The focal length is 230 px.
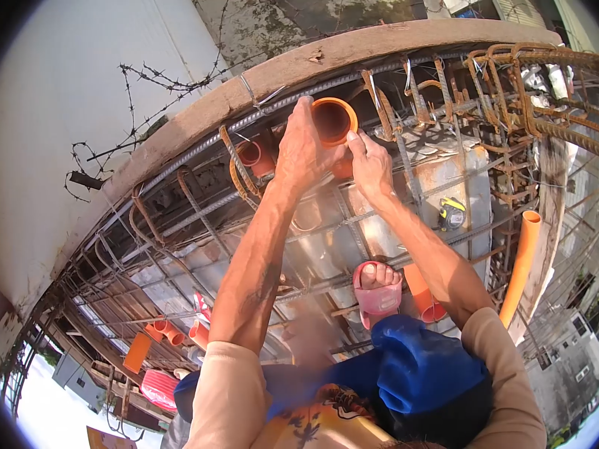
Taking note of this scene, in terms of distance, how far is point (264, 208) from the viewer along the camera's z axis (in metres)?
0.32

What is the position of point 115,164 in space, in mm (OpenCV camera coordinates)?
(-833, -270, 767)

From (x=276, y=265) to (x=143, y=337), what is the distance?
3.133 feet

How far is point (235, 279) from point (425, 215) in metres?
0.39

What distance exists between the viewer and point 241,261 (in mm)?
281

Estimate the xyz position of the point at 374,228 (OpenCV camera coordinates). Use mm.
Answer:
(151, 7, 451)

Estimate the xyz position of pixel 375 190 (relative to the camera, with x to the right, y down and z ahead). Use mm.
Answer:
(109, -50, 319)

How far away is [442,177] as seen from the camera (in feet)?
1.27

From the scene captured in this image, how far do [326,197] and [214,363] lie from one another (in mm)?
328

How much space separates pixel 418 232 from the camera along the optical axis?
0.955 ft

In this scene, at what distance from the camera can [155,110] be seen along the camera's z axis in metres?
1.62

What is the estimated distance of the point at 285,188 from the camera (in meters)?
0.32

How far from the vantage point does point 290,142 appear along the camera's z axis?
12.37 inches

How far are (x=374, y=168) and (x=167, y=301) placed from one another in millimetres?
716

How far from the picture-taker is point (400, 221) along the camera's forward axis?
30.6 centimetres

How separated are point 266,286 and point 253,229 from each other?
76 millimetres

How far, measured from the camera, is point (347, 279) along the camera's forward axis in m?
0.48

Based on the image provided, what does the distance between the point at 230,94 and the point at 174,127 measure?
0.371 feet
